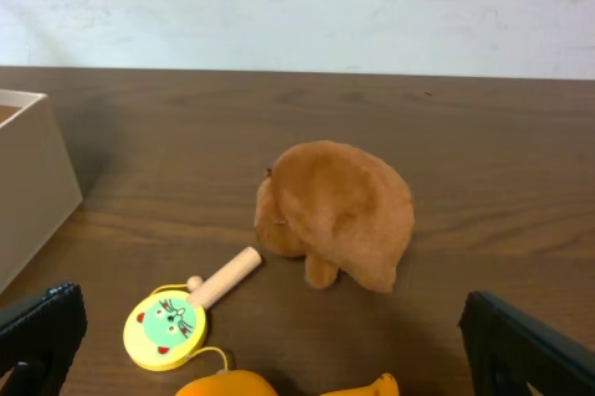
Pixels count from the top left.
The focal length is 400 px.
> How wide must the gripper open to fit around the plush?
105mm
